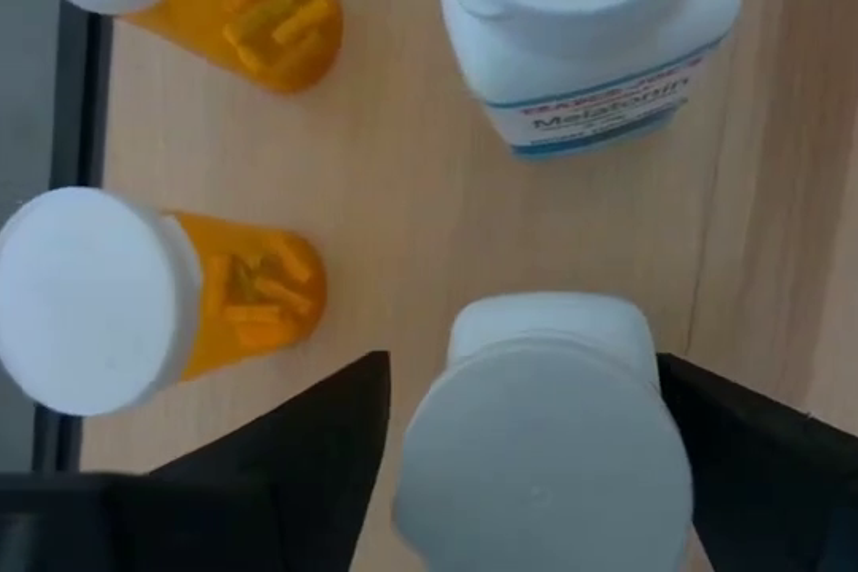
Question: Is the orange bottle located at (269,38) at a distance of less than 5.7 in from the tips of the gripper fingers?
Answer: Yes

Question: Estimate the left/right move needed to align the gripper with the white cap located at (92,275).
Answer: Estimate: 3.3 in to the left.

Question: What planar move lines the claw up with the white bottle located at (580,65), no forward motion?
Answer: 0.2 in to the right and 2.4 in up, roughly.

